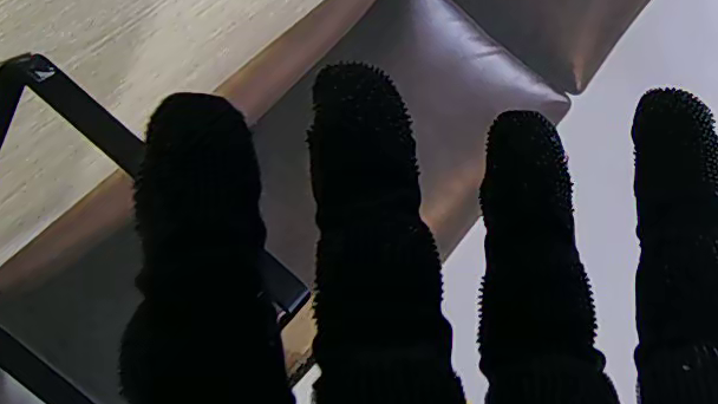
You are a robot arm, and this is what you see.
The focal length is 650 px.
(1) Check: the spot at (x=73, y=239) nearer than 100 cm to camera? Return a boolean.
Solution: True
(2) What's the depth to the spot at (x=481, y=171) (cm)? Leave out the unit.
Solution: 54.1
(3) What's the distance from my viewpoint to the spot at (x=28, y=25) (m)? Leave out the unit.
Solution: 0.278
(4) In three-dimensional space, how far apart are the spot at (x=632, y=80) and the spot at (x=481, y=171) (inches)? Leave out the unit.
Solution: 7.2
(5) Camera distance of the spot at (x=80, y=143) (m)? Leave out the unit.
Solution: 0.414
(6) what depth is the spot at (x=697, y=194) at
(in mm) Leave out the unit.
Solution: 107
